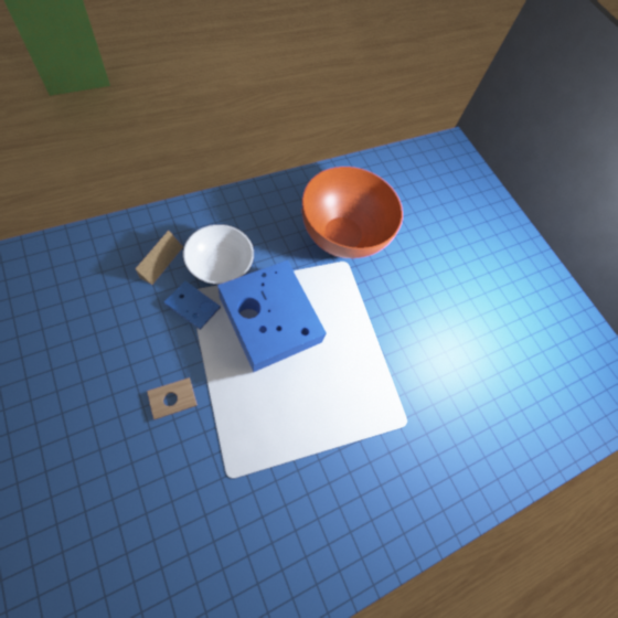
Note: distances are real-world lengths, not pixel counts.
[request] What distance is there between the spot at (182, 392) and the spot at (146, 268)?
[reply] 283 mm
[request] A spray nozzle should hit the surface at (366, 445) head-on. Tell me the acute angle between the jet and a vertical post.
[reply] 1°
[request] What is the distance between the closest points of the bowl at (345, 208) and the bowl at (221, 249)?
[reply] 129 mm
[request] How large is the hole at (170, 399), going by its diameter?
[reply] 29 mm
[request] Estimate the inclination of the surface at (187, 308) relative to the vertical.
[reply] 89°
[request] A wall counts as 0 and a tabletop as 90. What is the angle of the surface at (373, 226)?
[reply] 51°
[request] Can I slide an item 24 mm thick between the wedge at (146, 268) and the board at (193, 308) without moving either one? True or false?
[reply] true
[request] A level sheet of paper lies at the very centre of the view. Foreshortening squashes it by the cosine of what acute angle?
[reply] 26°
